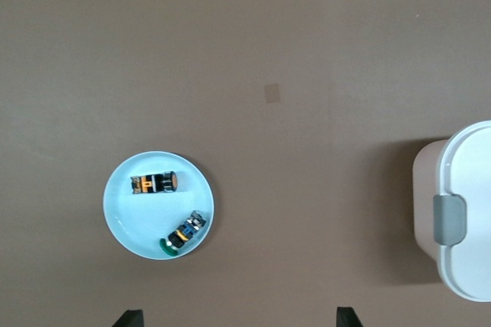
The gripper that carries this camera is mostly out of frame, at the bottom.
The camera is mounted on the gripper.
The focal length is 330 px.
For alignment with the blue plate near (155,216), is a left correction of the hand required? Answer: Yep
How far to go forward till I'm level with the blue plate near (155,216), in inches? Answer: 15.7
